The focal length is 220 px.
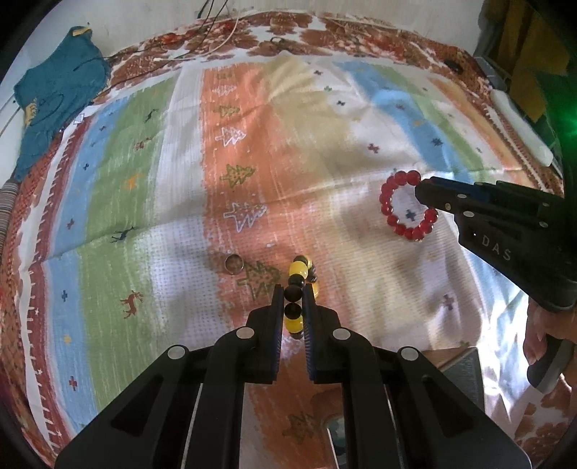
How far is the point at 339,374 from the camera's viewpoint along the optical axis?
2.45 inches

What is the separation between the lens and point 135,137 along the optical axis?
26.5 cm

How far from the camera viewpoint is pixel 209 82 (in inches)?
12.98

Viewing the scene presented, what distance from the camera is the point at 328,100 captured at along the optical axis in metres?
0.322

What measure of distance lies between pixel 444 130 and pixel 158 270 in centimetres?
53.7

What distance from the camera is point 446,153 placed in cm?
29.1

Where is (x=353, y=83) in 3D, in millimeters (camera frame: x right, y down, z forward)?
(126, -317, 363)

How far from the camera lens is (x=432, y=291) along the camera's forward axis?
0.669 ft

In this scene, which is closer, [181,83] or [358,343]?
[358,343]

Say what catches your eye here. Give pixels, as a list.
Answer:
- red bracelet (387, 202)
- small metal ring (233, 263)
- yellow-and-dark bead bracelet (298, 270)
- teal garment (54, 97)

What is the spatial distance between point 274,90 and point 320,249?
29.6 centimetres

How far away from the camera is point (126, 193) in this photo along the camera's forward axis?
0.729 ft

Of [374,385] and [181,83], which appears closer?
[374,385]

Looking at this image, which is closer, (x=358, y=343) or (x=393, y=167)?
(x=358, y=343)

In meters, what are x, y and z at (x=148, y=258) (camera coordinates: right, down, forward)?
(-0.145, 0.021, 0.188)

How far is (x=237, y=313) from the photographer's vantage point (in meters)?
0.182

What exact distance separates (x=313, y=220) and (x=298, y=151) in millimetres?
98

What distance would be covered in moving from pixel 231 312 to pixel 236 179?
0.149 m
